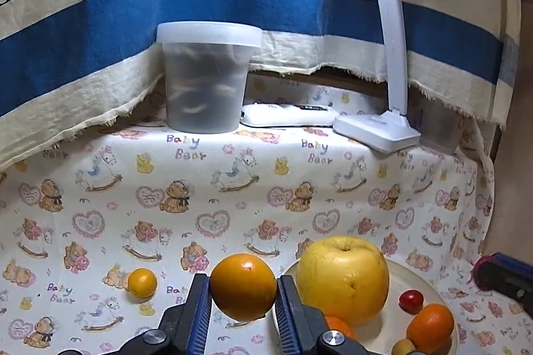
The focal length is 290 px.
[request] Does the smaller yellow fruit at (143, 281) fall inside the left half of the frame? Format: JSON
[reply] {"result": "yes"}
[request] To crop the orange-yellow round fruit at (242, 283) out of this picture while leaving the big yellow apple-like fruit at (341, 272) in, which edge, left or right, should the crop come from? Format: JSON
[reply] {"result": "left"}
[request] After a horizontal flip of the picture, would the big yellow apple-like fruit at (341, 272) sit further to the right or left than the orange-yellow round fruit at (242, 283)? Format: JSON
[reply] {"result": "left"}
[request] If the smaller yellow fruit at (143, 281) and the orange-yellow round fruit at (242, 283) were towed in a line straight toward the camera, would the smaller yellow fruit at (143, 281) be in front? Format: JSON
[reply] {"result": "no"}
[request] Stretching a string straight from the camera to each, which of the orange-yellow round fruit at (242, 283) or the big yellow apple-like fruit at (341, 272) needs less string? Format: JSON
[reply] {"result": "the orange-yellow round fruit"}
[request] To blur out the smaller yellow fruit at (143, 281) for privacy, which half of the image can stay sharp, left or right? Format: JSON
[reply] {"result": "right"}
